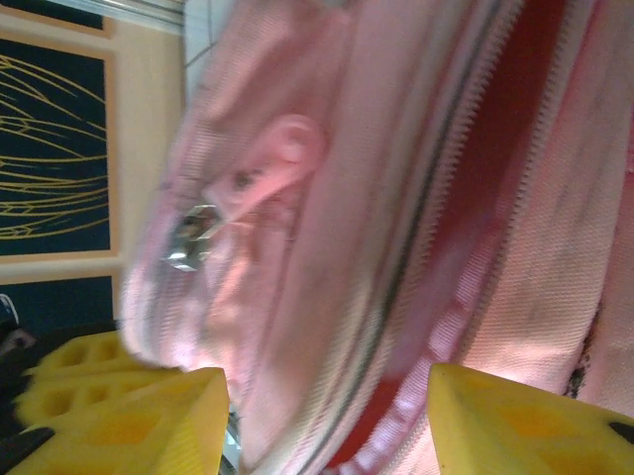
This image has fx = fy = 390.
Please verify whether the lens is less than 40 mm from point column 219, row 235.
no

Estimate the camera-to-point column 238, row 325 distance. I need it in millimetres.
105

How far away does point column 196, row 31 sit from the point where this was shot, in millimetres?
579

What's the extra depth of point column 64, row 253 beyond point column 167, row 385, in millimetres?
528

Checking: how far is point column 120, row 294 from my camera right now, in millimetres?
660

